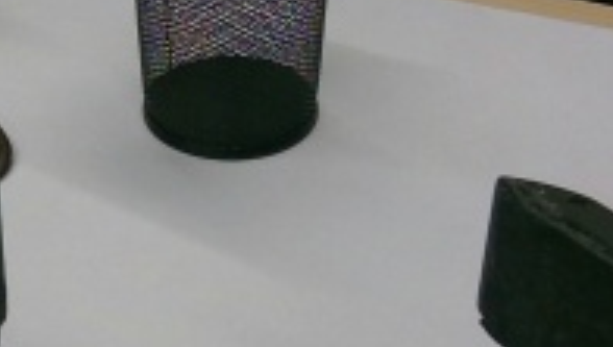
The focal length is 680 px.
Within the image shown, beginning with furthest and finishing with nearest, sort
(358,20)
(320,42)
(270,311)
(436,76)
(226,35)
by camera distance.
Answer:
1. (358,20)
2. (436,76)
3. (320,42)
4. (226,35)
5. (270,311)

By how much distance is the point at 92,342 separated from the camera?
0.708ft

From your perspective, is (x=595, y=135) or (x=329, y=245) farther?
(x=595, y=135)

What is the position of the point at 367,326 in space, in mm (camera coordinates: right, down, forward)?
(19, 51, 235)

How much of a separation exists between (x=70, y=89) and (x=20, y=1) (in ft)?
0.390

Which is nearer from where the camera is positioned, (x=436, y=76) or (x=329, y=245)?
(x=329, y=245)

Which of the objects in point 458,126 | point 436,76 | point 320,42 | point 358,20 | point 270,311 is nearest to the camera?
point 270,311

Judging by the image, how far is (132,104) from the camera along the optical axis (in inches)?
12.90

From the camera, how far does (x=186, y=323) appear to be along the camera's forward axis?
8.91 inches

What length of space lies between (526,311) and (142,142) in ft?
0.776

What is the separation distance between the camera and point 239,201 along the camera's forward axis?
27.9cm

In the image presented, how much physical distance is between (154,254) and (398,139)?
13.0 cm

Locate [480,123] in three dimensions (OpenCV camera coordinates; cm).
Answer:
(7.9, -2.3, 33.7)

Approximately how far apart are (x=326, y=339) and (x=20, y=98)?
20.1 centimetres

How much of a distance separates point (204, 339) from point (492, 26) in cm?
27.6

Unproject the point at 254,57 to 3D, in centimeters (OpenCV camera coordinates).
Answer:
(-2.1, -4.6, 27.1)

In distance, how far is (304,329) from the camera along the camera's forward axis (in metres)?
0.231

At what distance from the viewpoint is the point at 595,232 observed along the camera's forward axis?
86 millimetres

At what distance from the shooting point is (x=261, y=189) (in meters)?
0.286

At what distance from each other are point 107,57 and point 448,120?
180mm

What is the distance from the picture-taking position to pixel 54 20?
0.394 m

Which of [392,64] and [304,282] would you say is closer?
[304,282]

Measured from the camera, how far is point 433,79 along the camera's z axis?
36.6cm
